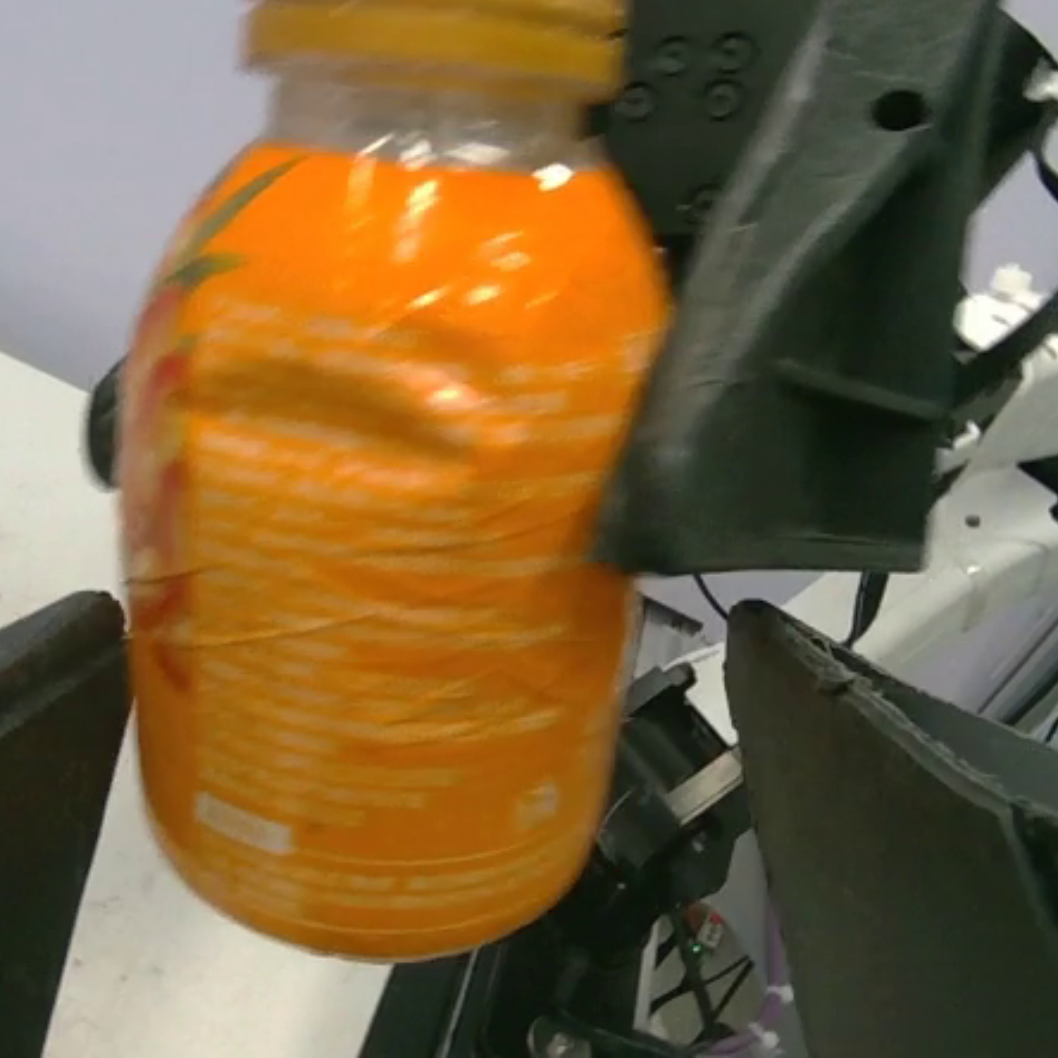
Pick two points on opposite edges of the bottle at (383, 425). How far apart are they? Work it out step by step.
Real size ≈ 5.2 cm
Edges: (123, 397), (615, 451)
Size in the image = √((615 − 123)² + (451 − 397)²) = 495 px
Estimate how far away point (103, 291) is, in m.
0.799
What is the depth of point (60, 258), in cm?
79.6
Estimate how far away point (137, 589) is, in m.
0.115
